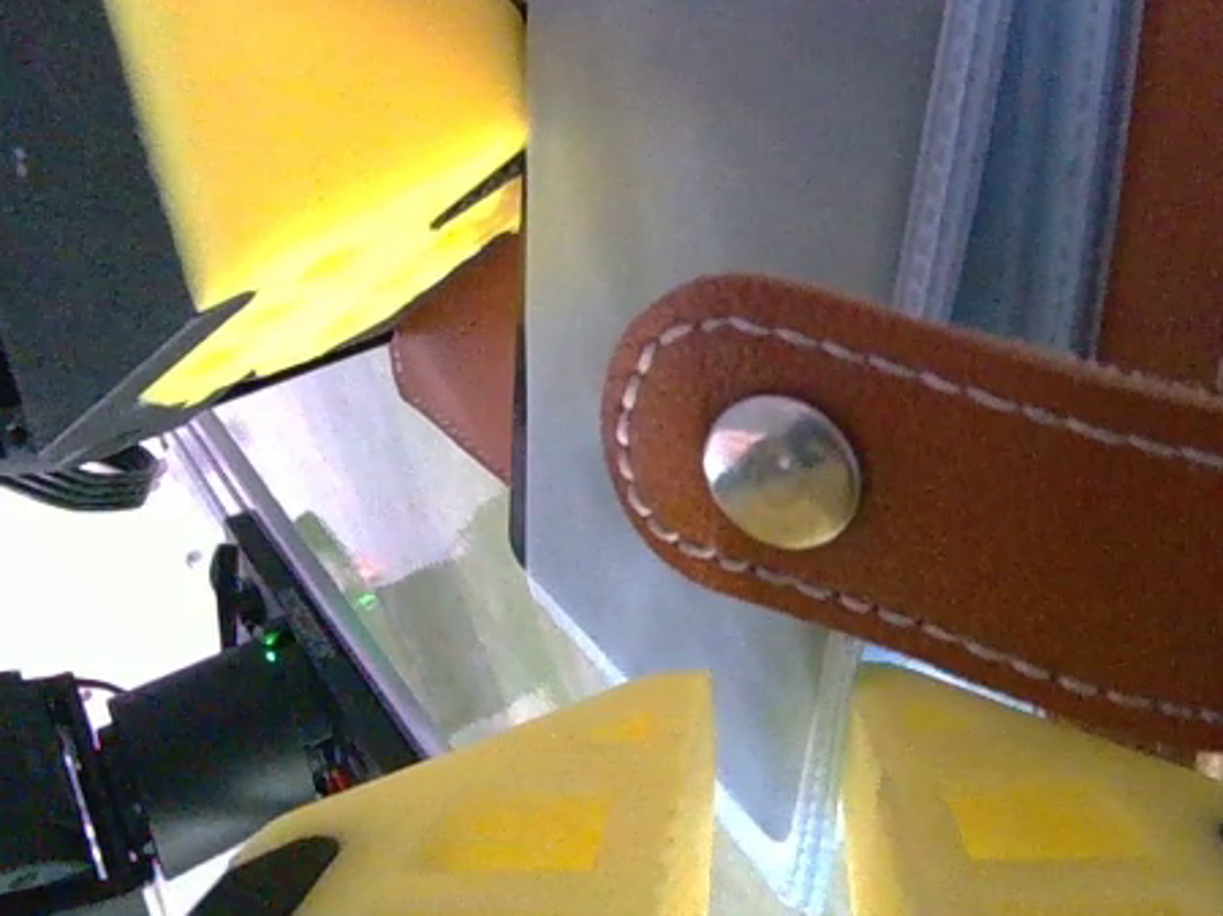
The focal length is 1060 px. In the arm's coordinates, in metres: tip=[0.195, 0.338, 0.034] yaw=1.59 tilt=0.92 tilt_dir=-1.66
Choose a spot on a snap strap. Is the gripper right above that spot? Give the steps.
Snap strap: at (968, 463)
Where the gripper would land: (777, 715)
Error right in the image ≈ 0.024 m
Error up in the image ≈ 0.037 m
Image right, in the arm's axes = (cos(yaw), sin(yaw)) = (cos(1.59), sin(1.59)) = (-0.019, 1.000)
Image up, in the arm's axes = (-sin(yaw), cos(yaw)) = (-1.000, -0.019)
Move = error right * image right + error up * image up = 0.024 * (-0.019, 1.000) + 0.037 * (-1.000, -0.019) = (-0.037, 0.023) m
New position = tip + move = (0.195, 0.338) + (-0.037, 0.023) = (0.158, 0.361) m
Length of the move = sqrt((-0.037)^2 + 0.023^2) = 0.044 m
Lined up (within 0.02 m)? 0.044 >= 0.02, so no
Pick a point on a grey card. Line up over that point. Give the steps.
Grey card: at (754, 164)
Where the gripper would land: (777, 715)
Error right in the image ≈ -0.005 m
Error up in the image ≈ 0.048 m
Image right, in the arm's axes = (cos(yaw), sin(yaw)) = (cos(1.59), sin(1.59)) = (-0.019, 1.000)
Image up, in the arm's axes = (-sin(yaw), cos(yaw)) = (-1.000, -0.019)
Move = error right * image right + error up * image up = -0.005 * (-0.019, 1.000) + 0.048 * (-1.000, -0.019) = (-0.048, -0.006) m
New position = tip + move = (0.195, 0.338) + (-0.048, -0.006) = (0.147, 0.332) m
Length of the move = sqrt((-0.048)^2 + (-0.006)^2) = 0.048 m
Lined up before moving (within 0.02 m)? 0.048 >= 0.02, so no
